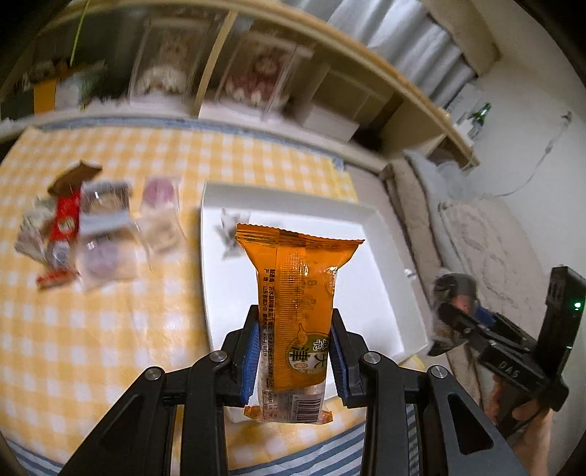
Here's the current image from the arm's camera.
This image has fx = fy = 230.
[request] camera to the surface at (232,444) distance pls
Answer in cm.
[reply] 18.5 centimeters
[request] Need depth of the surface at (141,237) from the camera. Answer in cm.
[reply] 24.9 centimeters
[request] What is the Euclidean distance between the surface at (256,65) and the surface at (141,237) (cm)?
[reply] 48.4 centimeters
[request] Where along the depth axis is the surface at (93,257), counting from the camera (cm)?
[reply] 20.2 centimeters
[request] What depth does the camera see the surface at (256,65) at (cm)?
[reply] 42.8 centimeters
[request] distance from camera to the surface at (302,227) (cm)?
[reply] 39.0 centimeters
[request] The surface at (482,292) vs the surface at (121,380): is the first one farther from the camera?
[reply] yes
